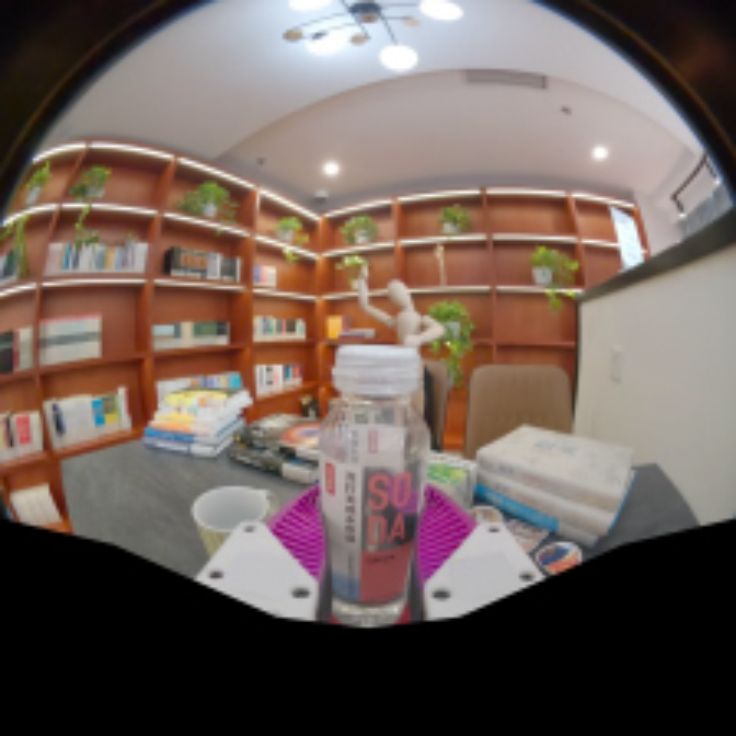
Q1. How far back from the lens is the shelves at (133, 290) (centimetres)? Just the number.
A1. 119.1

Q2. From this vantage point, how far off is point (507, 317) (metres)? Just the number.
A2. 2.007

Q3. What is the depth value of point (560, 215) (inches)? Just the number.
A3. 67.7

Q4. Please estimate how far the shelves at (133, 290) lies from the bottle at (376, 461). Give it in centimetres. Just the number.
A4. 183.3

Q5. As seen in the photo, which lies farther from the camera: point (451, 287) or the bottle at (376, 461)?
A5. point (451, 287)

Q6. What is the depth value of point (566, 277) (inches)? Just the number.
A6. 65.4

